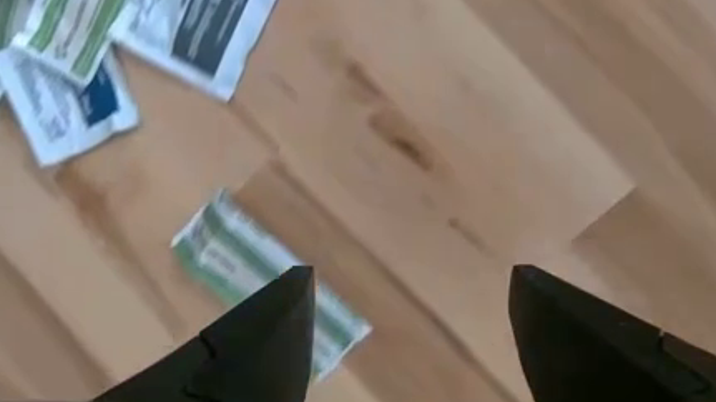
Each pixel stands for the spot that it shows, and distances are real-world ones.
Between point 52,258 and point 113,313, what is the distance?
37 millimetres

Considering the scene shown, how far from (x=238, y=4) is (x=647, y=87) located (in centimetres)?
15.5

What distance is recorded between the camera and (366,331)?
21.9 cm

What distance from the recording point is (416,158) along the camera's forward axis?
206mm

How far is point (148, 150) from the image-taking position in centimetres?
22.6

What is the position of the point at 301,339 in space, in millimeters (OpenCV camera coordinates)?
(-10, 24, 92)

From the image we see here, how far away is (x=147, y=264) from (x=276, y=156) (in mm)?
76

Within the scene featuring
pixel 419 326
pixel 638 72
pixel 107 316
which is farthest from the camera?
pixel 107 316

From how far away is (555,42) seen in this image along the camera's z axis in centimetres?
19.2

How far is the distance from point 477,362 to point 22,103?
0.713ft

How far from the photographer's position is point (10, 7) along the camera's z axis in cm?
22.6

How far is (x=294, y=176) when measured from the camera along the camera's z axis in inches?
8.51

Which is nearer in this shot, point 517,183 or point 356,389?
point 517,183

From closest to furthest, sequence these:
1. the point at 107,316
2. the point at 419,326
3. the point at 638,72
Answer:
1. the point at 638,72
2. the point at 419,326
3. the point at 107,316

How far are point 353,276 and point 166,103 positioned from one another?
0.341 feet

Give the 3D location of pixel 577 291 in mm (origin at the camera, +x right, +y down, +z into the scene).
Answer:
(37, 15, 91)

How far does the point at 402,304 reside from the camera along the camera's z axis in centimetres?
21.5

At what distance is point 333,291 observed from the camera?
220mm

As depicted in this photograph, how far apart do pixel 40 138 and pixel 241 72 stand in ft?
0.311

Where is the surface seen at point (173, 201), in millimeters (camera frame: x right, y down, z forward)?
(-77, 0, 227)

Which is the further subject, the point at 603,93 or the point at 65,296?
the point at 65,296

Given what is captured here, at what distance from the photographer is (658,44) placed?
18.6 centimetres
